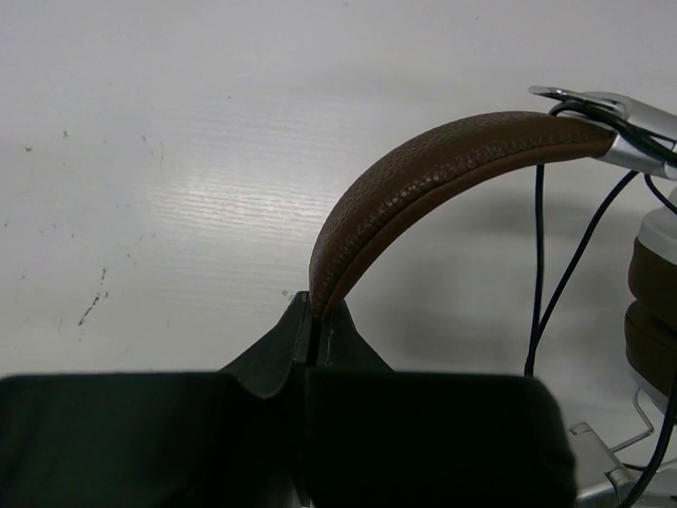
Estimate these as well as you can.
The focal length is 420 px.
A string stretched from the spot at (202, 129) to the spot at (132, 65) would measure 61 millimeters.
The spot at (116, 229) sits 258 millimeters from the camera.
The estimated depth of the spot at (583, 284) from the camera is 244 millimeters.
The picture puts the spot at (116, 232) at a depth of 258 millimeters.
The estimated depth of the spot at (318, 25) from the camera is 250 millimeters.
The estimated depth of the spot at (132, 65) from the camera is 256 millimeters.
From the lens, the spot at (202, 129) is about 254 millimeters away.
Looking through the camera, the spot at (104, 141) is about 257 millimeters away.
